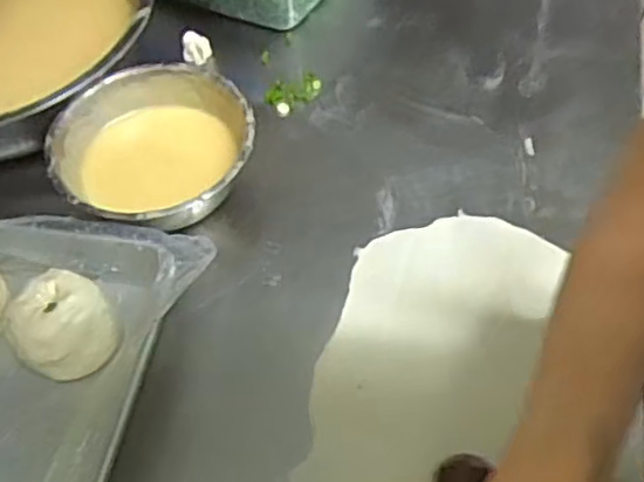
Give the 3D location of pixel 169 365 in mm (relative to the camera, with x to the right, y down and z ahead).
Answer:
(-119, 98, 559)

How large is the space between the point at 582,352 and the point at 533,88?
394mm

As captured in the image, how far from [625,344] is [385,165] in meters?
0.34

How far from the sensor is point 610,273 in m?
0.36

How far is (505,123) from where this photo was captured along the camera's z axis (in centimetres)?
67.8

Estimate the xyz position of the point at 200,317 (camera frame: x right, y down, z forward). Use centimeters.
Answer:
(-9.5, 6.0, 56.4)

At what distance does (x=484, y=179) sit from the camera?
640mm

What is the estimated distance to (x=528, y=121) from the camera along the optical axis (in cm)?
67.0

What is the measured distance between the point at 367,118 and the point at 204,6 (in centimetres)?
22.5

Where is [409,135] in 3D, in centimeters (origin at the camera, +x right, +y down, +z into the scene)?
(8.0, -9.7, 67.7)

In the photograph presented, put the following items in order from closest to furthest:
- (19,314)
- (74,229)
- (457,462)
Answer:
(457,462) → (19,314) → (74,229)

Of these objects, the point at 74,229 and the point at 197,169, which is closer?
the point at 74,229

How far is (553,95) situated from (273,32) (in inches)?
11.56

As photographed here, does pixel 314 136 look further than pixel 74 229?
Yes

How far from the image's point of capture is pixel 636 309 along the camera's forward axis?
358 mm

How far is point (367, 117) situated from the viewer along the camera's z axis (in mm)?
692

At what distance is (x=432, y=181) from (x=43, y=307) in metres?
0.34

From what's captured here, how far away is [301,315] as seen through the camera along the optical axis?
584 millimetres

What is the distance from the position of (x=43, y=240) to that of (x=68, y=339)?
0.333ft

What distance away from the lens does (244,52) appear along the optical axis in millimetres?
800

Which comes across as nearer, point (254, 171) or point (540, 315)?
point (540, 315)

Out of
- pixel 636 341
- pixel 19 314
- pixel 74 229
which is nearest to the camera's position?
pixel 636 341

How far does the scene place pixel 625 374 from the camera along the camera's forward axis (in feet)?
1.18
